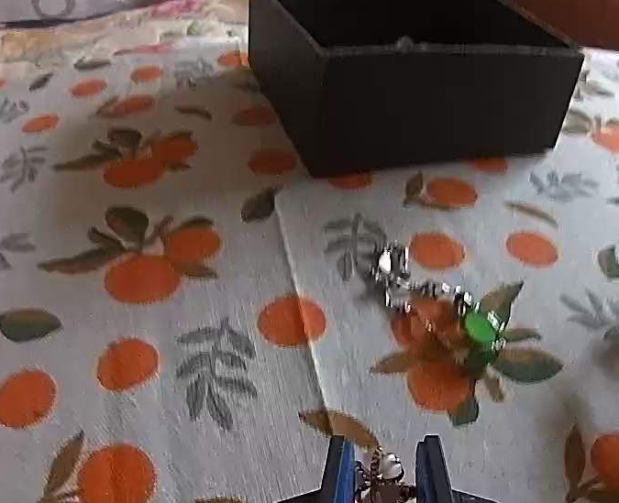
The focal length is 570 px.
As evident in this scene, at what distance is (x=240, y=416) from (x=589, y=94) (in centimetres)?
30.6

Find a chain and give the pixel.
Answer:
(381,486)

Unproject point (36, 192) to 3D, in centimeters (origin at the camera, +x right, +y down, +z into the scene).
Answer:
(-11.9, -2.8, 22.4)

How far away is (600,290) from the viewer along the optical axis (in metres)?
0.189

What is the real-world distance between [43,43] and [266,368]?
1276mm

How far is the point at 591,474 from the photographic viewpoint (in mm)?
134

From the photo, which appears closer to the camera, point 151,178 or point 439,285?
point 439,285

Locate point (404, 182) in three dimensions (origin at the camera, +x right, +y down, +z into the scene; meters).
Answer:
(0.039, -0.029, 0.233)

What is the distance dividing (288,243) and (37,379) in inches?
3.84

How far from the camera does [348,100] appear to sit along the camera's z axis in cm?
20.9

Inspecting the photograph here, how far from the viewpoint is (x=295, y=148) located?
24.9cm

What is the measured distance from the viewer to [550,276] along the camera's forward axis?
0.194 meters

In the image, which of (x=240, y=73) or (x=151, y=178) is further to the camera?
(x=240, y=73)

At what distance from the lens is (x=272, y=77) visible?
26.7 cm

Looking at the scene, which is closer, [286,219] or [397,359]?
[397,359]

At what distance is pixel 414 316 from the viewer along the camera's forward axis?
177 millimetres

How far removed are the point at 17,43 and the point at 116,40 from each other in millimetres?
258

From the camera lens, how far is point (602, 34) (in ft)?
4.870
